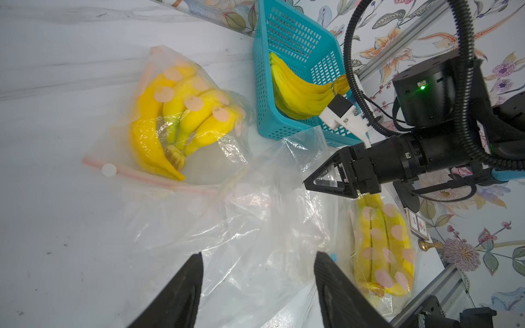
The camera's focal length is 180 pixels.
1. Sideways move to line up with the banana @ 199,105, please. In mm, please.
I'd say 82 millimeters left.
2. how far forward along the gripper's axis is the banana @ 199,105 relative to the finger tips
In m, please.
About 0.192 meters, forward only.
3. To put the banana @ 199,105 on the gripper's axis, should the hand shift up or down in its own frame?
You'd move up.
